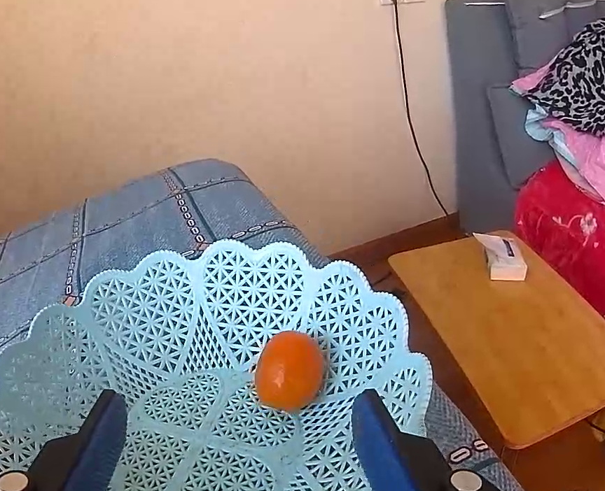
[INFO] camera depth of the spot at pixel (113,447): 9.4 cm
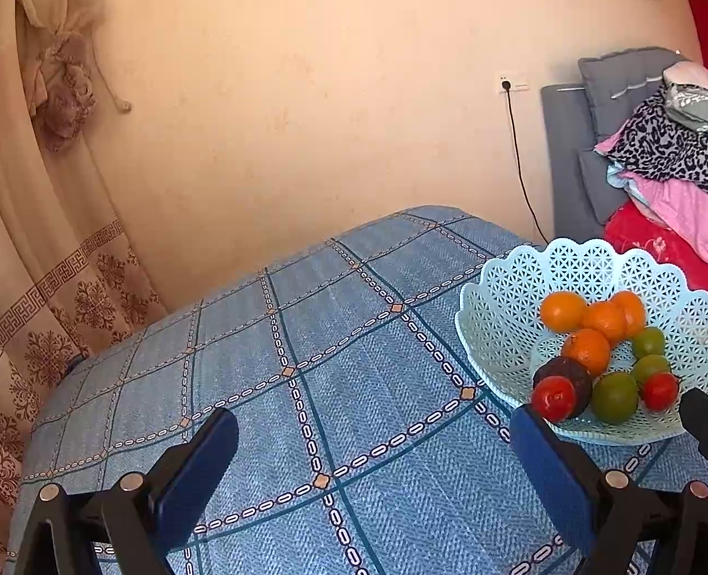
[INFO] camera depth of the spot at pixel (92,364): 47.1 cm
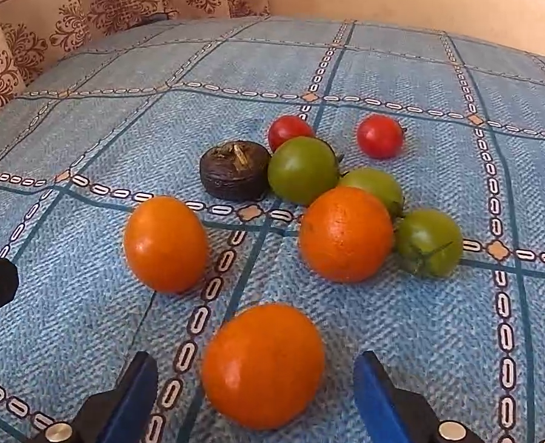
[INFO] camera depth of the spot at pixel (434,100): 26.1 cm
